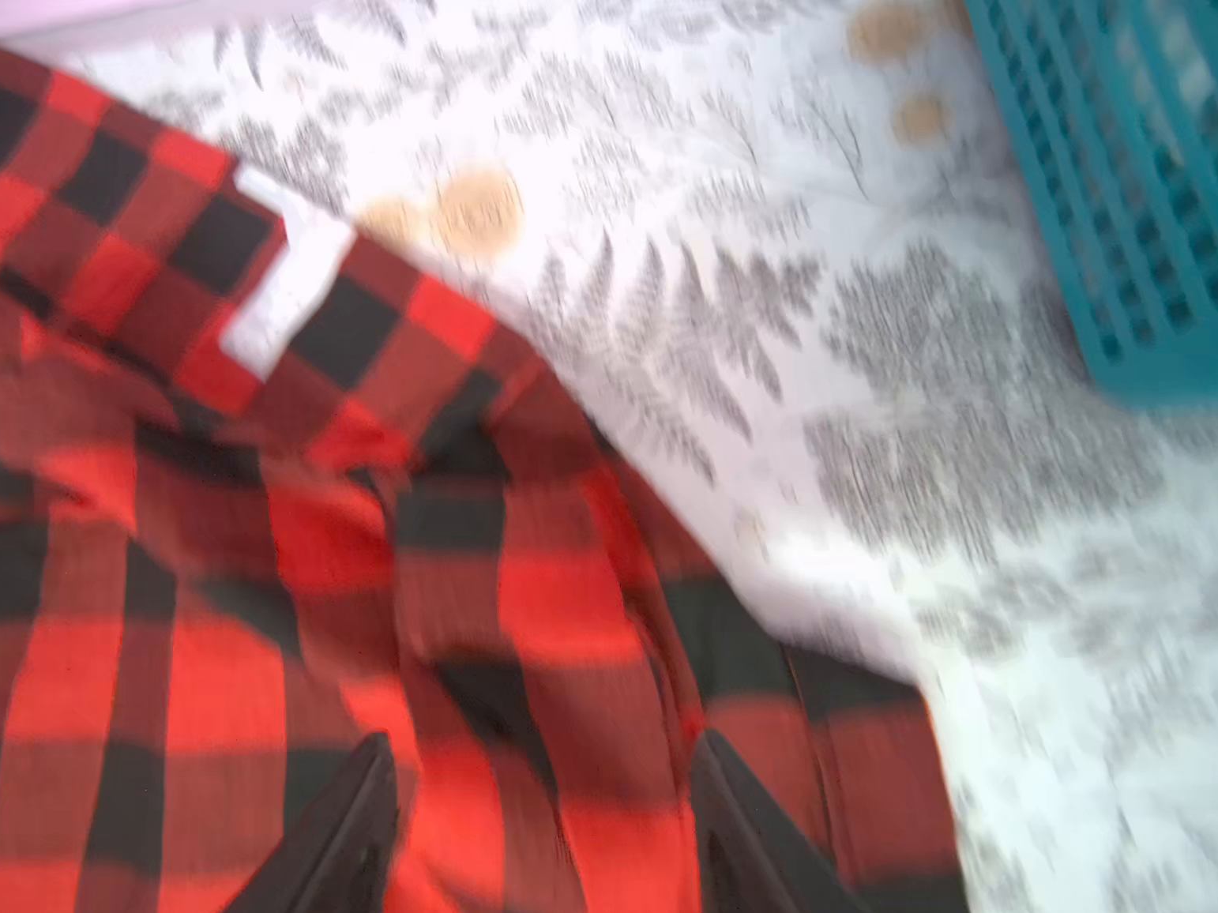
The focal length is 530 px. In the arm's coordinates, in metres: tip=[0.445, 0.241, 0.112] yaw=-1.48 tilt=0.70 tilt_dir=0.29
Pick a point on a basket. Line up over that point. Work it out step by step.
Basket: at (1155, 96)
Spot straight below the gripper: (573, 697)
Offset right in the picture: about 0.150 m
Offset up in the picture: about 0.142 m
Picture right, in the arm's axes = (cos(yaw), sin(yaw)) = (cos(-1.48), sin(-1.48)) = (0.091, -0.996)
Picture up, in the arm's axes = (-sin(yaw), cos(yaw)) = (0.996, 0.091)
Move = offset right * picture right + offset up * picture up = 0.150 * (0.091, -0.996) + 0.142 * (0.996, 0.091) = (0.155, -0.136) m
Target = tip + move = (0.445, 0.241) + (0.155, -0.136) = (0.600, 0.105) m
Distance to move = sqrt(0.155^2 + (-0.136)^2) = 0.206 m
Lined up before the move (within 0.02 m)? 0.206 >= 0.02, so no
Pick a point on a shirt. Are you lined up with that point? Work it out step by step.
Shirt: at (317, 561)
Spot straight below the gripper: (573, 697)
Offset right in the picture: about -0.090 m
Offset up in the picture: about 0.038 m
Picture right, in the arm's axes = (cos(yaw), sin(yaw)) = (cos(-1.48), sin(-1.48)) = (0.091, -0.996)
Picture up, in the arm's axes = (-sin(yaw), cos(yaw)) = (0.996, 0.091)
Move = offset right * picture right + offset up * picture up = -0.090 * (0.091, -0.996) + 0.038 * (0.996, 0.091) = (0.030, 0.093) m
Target = tip + move = (0.445, 0.241) + (0.030, 0.093) = (0.475, 0.334) m
Distance to move = sqrt(0.030^2 + 0.093^2) = 0.098 m
Lined up (within 0.02 m)? 0.098 >= 0.02, so no
